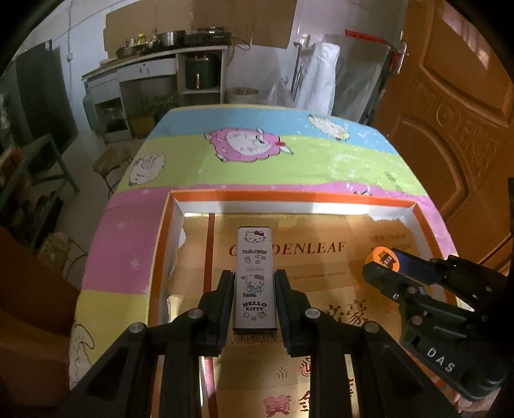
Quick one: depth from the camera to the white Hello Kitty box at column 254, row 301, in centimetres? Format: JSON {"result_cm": 10.6}
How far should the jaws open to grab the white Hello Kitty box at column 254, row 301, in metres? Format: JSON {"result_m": 0.022}
